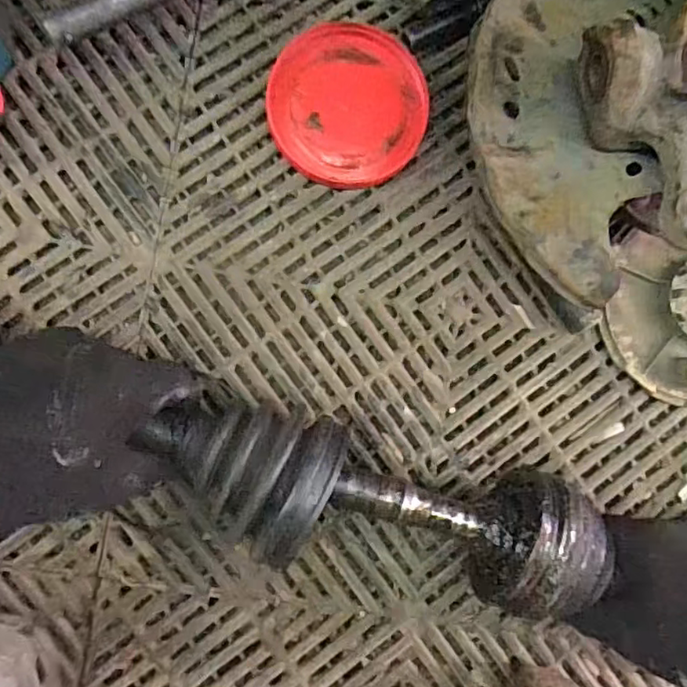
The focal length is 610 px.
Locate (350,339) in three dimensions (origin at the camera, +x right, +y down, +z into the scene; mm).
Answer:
(5, -3, 400)

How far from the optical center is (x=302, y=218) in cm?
39.9

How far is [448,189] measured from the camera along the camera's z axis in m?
0.410

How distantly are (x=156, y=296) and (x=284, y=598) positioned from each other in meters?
0.208

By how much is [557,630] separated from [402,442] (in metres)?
0.164

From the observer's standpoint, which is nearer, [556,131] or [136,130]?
[556,131]

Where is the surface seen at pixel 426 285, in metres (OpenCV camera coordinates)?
(0.055, -0.038, 0.406)

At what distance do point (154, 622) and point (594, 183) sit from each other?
363 millimetres

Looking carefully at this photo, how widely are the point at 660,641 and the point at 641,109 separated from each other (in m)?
0.275

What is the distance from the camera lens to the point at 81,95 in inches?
14.97

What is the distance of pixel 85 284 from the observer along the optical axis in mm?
381

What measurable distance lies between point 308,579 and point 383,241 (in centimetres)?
22.5

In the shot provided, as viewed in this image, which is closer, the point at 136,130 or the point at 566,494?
the point at 566,494

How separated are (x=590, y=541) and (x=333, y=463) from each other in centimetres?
14.7

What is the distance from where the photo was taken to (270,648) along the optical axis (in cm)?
38.8

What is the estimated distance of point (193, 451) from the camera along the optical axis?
12.96 inches

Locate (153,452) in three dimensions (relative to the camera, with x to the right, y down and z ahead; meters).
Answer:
(-0.102, 0.059, 0.330)

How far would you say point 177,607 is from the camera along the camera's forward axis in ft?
1.258

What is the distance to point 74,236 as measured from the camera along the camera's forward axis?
1.242 feet

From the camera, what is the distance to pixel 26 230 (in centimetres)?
37.6
